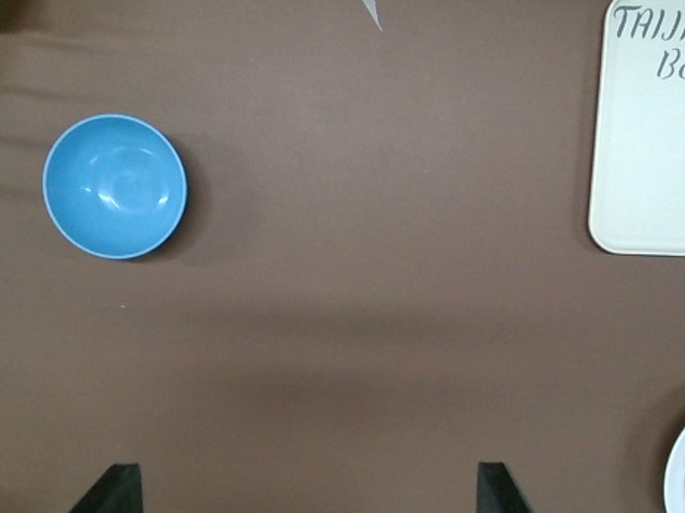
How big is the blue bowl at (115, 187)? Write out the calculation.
True span ≈ 13.2 cm
Edge pixels: (43, 186), (187, 186)
Apparent span = 187 - 43 = 144 px
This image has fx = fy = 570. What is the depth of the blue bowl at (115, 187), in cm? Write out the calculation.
Distance = focal length * true span / apparent span = 570 * 13.2 / 144 = 52.2 cm
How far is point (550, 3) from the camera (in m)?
0.56
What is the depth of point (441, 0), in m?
0.56
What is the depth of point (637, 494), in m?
0.62
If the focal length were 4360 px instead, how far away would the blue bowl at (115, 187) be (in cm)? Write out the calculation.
Distance = focal length * true span / apparent span = 4360 * 13.2 / 144 = 399.7 cm
